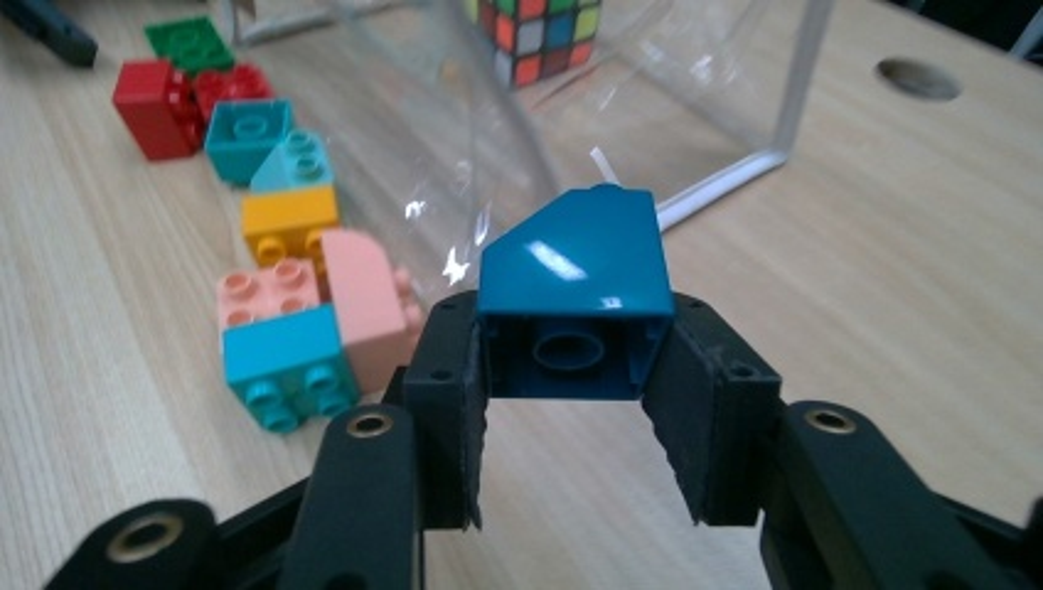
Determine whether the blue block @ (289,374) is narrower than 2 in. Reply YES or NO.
YES
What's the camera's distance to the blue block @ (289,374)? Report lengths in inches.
6.0 in
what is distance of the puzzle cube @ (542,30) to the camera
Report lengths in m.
0.276 m
